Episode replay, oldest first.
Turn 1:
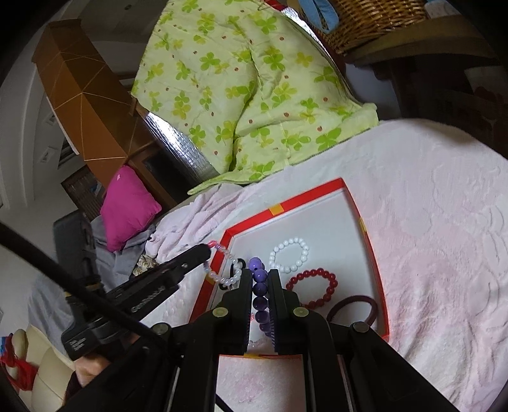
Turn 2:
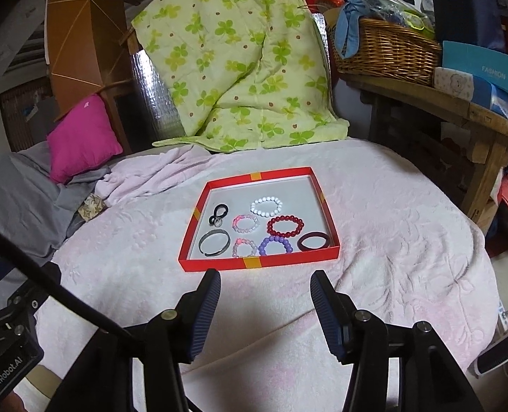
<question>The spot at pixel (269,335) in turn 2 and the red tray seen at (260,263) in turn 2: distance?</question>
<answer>0.118 meters</answer>
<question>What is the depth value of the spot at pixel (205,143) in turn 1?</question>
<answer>0.860 meters</answer>
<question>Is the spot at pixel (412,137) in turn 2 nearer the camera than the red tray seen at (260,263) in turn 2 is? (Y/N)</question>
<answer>N</answer>
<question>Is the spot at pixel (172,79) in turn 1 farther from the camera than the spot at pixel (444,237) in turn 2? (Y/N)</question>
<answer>Y</answer>
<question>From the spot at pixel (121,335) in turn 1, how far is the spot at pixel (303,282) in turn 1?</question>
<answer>0.210 meters</answer>
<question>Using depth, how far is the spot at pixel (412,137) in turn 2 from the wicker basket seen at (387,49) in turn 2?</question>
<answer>0.441 meters</answer>
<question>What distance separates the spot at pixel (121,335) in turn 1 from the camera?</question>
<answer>0.102 meters</answer>
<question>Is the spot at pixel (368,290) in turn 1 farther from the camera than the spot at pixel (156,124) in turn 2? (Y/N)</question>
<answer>N</answer>
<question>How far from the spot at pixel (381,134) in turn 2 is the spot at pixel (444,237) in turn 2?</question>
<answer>0.925 meters</answer>
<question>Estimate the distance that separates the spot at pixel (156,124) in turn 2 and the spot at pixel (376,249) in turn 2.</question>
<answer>1.201 meters</answer>
